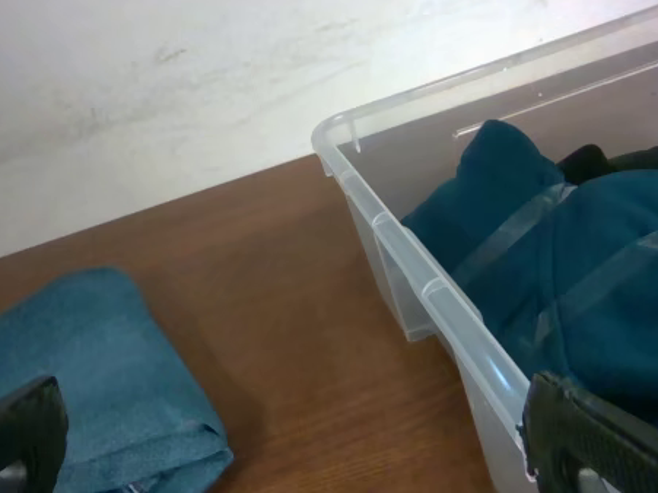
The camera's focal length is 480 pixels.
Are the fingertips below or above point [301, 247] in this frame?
The fingertips appear below point [301, 247] in the frame.

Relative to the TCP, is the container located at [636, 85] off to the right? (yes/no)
Yes.

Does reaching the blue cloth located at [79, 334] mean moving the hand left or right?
I'd say left.

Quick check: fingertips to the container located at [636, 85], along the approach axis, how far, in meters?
0.275 m from the fingertips.

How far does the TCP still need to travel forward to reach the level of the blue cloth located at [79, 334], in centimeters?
The blue cloth located at [79, 334] is 19.4 cm ahead.

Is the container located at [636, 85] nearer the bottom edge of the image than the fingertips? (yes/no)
No.

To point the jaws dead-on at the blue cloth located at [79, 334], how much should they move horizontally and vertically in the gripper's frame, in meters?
The alignment correction needed for the blue cloth located at [79, 334] in the end effector's frame is 0.154 m to the left and 0.139 m down.

